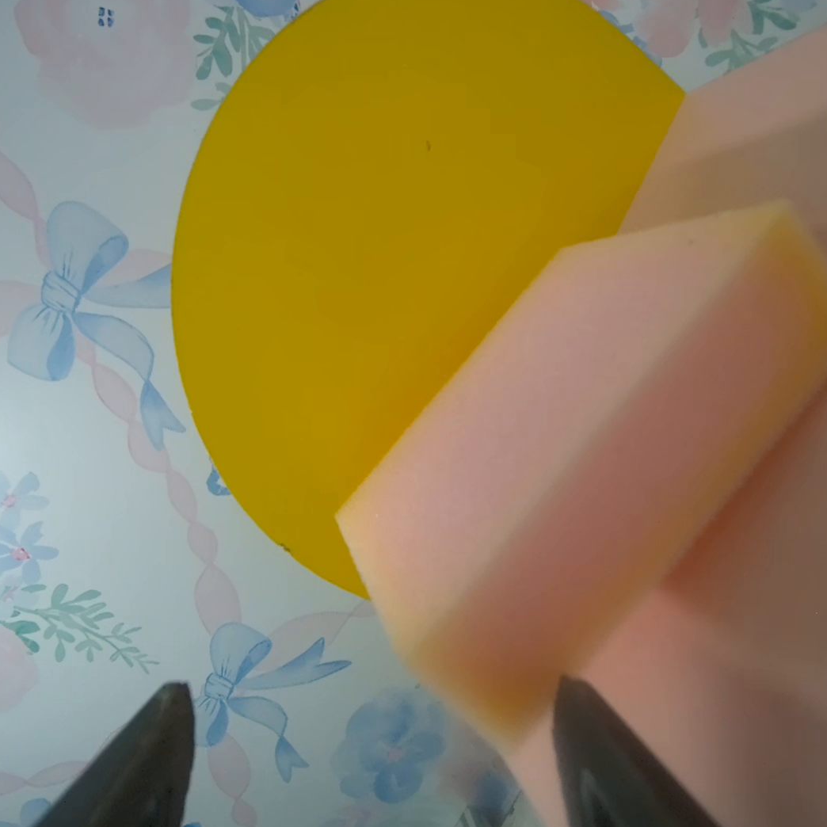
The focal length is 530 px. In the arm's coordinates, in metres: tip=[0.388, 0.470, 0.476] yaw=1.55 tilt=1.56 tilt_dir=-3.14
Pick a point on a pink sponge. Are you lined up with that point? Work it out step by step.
Pink sponge: pixel (599, 442)
Going straight down, the gripper lands at: (484, 761)
Error right in the picture ~ 0.056 m
Error up in the picture ~ 0.020 m
Picture right, in the arm's axes = (cos(yaw), sin(yaw)) = (cos(1.55), sin(1.55)) = (0.021, 1.000)
Picture up, in the arm's axes = (-sin(yaw), cos(yaw)) = (-1.000, 0.021)
Move = error right * picture right + error up * picture up = 0.056 * (0.021, 1.000) + 0.020 * (-1.000, 0.021) = (-0.019, 0.056) m
New position = tip + move = (0.388, 0.470) + (-0.019, 0.056) = (0.369, 0.526) m
Length of the move = sqrt((-0.019)**2 + 0.056**2) = 0.059 m
Lined up (within 0.02 m)? 0.059 >= 0.02, so no
